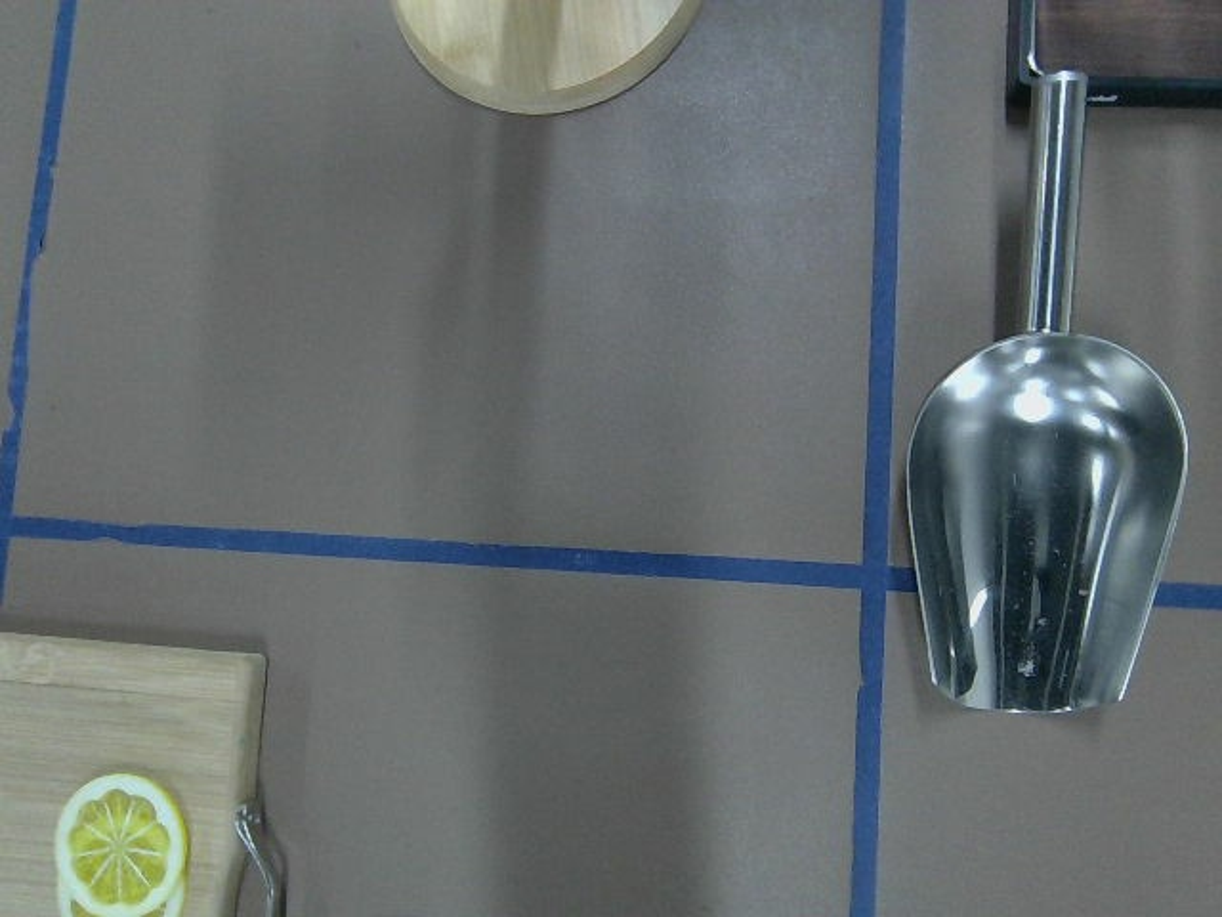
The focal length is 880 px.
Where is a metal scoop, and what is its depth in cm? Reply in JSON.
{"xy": [1051, 447], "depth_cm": 31.5}
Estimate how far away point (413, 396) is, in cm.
39.3
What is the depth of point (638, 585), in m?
0.374
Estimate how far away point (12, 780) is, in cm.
37.9
